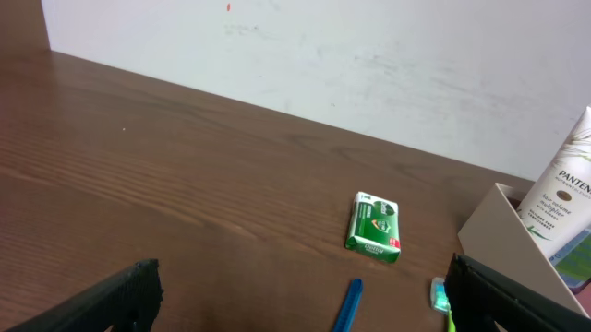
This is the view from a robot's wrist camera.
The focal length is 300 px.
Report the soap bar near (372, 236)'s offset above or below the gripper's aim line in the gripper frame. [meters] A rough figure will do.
0.14 meters down
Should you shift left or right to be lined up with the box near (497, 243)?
right
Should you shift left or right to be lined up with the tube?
right
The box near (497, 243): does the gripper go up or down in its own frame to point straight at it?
down
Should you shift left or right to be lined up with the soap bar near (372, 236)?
right
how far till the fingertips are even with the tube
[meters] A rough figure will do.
0.18 meters
